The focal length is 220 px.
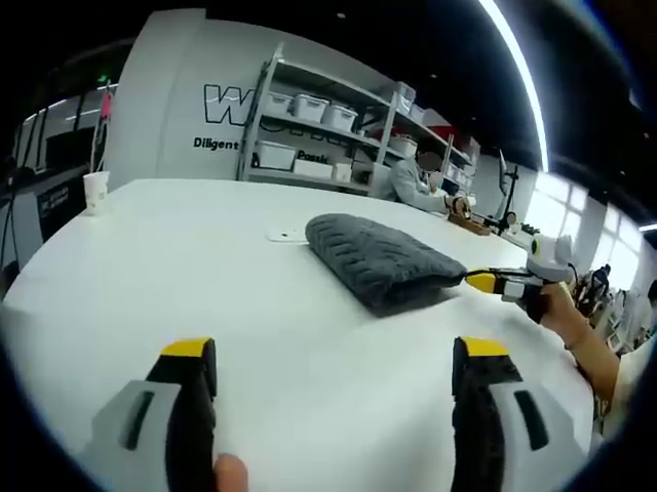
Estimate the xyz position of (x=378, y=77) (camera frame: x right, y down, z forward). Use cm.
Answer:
(71.7, -265.2, 259.4)

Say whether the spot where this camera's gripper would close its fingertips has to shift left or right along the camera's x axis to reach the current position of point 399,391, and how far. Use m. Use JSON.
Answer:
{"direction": "right", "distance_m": 0.055}

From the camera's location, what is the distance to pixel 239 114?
1.952 metres

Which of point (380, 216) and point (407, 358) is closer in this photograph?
point (407, 358)

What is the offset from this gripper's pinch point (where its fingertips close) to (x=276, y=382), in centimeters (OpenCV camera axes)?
(-3.6, 4.4, 0.1)

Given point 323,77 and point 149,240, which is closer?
point 149,240

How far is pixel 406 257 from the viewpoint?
24.8 cm

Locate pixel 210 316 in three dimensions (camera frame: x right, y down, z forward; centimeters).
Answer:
(-10.8, 6.2, 16.4)

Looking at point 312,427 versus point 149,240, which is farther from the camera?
point 149,240

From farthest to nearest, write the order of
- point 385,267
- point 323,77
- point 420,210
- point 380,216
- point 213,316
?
point 323,77
point 420,210
point 380,216
point 385,267
point 213,316

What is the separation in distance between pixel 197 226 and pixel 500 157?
86.13 inches

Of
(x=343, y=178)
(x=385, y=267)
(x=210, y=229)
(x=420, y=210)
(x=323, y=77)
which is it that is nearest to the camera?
(x=385, y=267)

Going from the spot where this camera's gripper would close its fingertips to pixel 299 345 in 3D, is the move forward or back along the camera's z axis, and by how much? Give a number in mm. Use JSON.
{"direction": "forward", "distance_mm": 39}

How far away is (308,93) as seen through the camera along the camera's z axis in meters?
2.200

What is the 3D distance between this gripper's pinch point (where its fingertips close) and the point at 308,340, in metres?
0.059

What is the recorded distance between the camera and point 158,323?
131 millimetres

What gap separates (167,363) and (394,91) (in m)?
2.981

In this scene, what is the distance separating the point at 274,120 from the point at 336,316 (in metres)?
2.573

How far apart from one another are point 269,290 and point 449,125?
550.9 cm

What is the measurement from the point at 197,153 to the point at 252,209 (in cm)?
213.1

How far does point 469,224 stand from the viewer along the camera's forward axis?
1.130 meters

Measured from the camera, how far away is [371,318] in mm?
218

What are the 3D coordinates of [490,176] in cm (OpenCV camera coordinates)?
(404.2, -177.6, 428.0)

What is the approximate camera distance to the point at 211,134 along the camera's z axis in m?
1.890

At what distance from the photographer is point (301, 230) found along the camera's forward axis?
429mm

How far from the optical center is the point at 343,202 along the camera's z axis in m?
0.834

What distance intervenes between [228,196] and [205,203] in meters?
0.107
